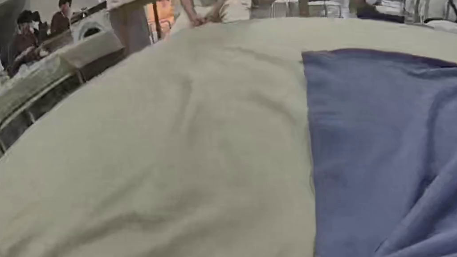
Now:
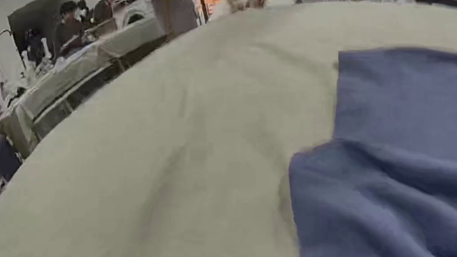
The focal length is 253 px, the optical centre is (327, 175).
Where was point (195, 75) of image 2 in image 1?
[186, 69]
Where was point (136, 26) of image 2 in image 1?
[95, 38]
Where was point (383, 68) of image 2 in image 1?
[338, 61]
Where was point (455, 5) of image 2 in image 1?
[395, 20]
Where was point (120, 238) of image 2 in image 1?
[163, 156]
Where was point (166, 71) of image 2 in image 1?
[152, 68]
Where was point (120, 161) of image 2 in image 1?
[140, 121]
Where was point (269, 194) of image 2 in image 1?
[278, 120]
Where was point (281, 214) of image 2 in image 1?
[290, 128]
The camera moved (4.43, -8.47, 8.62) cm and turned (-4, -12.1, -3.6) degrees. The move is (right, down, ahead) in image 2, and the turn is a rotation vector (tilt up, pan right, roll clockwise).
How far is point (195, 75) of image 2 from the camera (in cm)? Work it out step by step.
In image 1: (186, 69)
Lens distortion: too large to triangulate
Depth by eye ≈ 34.2 cm
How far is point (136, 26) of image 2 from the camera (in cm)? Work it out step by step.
In image 1: (95, 38)
Lens distortion: too large to triangulate
Depth by eye ≈ 114.1 cm
